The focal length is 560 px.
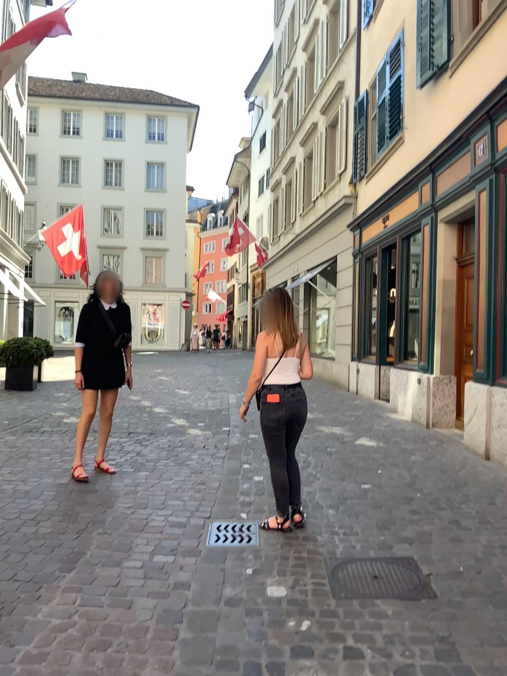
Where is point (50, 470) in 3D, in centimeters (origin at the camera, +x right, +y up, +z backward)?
(-170, -111, -469)

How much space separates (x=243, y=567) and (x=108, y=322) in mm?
2495

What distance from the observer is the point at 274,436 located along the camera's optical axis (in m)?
3.64

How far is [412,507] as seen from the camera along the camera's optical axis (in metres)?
4.03

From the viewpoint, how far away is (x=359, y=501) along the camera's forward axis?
4.15m

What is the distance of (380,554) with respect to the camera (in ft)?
10.7

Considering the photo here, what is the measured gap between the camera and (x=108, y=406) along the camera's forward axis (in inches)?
190

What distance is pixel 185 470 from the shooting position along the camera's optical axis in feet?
16.1

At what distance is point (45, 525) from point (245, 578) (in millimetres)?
1401

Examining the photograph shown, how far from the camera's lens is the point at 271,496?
162 inches

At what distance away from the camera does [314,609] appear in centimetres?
260

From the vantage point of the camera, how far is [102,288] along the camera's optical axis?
4828mm

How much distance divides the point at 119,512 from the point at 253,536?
0.97 metres

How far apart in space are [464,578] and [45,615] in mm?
2072

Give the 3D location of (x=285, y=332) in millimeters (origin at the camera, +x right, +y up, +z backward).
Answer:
(195, 21, -3596)

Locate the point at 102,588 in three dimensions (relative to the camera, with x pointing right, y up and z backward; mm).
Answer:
(-733, -1223, -2729)

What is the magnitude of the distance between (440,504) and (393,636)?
6.09ft
